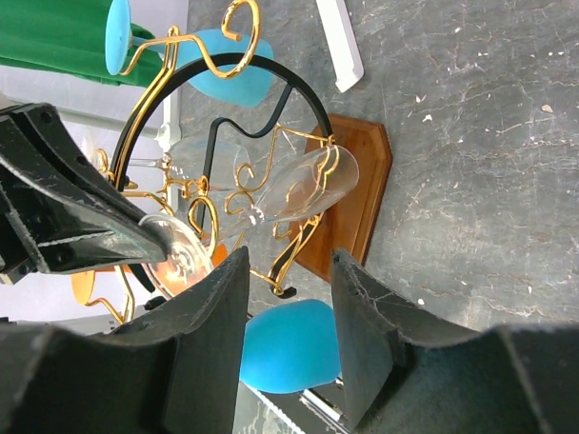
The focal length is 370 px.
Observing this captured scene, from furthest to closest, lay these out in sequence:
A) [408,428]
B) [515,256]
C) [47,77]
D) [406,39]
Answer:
[47,77]
[406,39]
[515,256]
[408,428]

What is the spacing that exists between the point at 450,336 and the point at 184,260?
18.1 centimetres

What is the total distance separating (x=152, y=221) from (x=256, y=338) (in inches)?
5.41

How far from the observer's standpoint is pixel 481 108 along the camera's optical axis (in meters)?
0.359

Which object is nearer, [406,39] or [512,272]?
[512,272]

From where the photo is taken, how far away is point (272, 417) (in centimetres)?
61.0

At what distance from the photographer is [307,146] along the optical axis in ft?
1.718

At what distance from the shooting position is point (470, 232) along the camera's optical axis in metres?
0.370

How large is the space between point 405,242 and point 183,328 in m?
0.382

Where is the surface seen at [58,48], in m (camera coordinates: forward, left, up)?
(0.500, 0.312, 0.228)

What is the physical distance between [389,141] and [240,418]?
562 millimetres

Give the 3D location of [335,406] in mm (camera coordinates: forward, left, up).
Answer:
(509, -64, -262)

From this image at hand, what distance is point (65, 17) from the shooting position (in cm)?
51.3

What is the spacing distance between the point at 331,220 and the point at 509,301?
0.222 m

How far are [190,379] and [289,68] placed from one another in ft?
1.824

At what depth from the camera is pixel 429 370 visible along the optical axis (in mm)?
47

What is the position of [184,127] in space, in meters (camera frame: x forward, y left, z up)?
(0.817, 0.231, 0.198)

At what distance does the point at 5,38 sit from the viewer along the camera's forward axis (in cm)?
46.5

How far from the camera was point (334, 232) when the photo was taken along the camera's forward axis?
485 mm

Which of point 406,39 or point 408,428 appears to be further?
point 406,39

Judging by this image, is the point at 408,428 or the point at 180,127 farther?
the point at 180,127

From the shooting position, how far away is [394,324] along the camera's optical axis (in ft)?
0.253

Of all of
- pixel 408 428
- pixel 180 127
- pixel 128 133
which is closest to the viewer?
pixel 408 428
